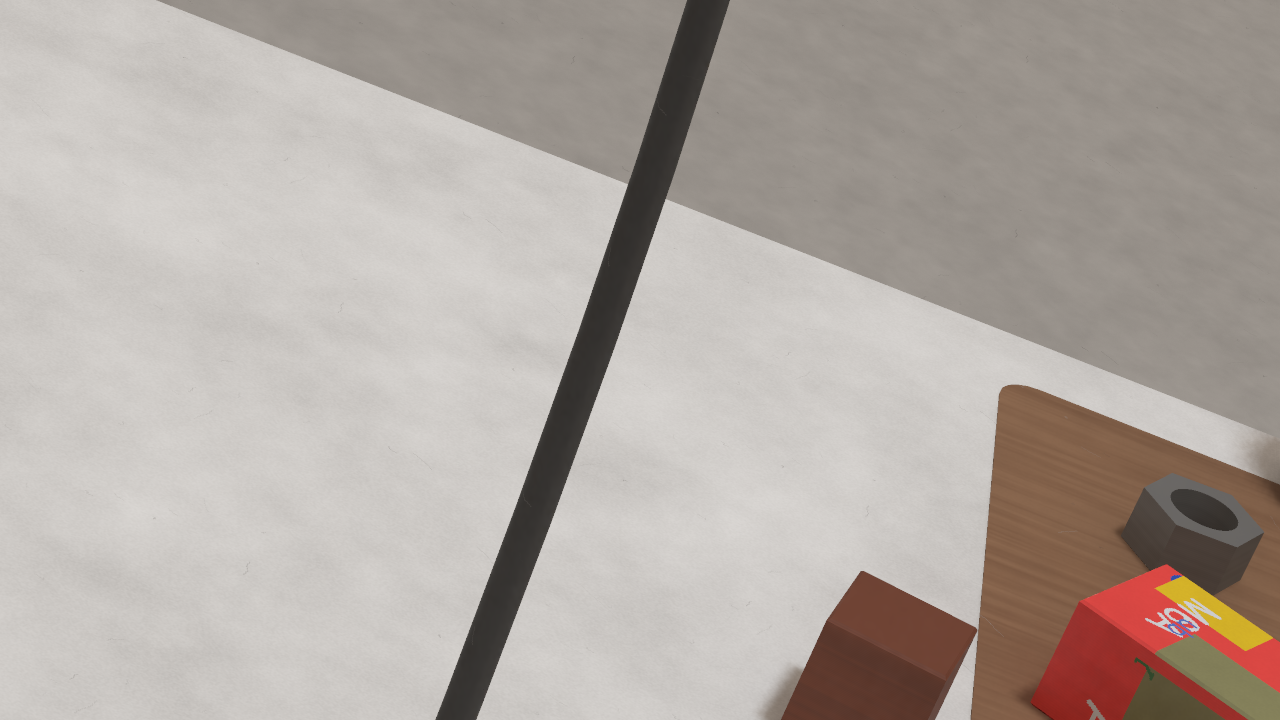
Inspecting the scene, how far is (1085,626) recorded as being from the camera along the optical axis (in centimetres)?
127.8

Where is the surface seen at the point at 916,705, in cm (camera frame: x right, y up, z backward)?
(6.9, -8.6, -122.2)

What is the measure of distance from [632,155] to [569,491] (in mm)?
2612

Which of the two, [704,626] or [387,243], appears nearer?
[704,626]

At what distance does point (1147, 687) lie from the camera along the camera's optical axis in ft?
4.168

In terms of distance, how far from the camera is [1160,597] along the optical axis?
129.5 cm

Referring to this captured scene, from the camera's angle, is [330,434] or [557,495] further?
[330,434]

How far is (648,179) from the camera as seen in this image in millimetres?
856

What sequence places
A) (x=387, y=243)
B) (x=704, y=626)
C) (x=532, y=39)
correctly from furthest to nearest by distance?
(x=532, y=39), (x=387, y=243), (x=704, y=626)

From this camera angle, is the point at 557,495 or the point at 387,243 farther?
the point at 387,243

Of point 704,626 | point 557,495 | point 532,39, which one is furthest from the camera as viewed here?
point 532,39

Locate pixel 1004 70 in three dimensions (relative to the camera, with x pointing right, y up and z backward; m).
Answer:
(0.323, 0.257, -4.366)

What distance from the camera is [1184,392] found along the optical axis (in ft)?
12.807

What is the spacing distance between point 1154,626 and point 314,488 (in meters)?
0.221

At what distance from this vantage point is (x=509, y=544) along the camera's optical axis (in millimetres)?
892

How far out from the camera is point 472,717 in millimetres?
909

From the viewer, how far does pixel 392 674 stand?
3.895 ft

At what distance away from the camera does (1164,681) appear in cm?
126.7

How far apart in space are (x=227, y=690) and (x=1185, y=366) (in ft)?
9.341

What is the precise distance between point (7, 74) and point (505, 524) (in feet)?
0.739

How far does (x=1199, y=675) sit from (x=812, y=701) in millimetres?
106

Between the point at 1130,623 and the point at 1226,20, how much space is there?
346.9 centimetres

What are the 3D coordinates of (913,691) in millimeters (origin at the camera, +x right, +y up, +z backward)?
(68, -82, -1221)
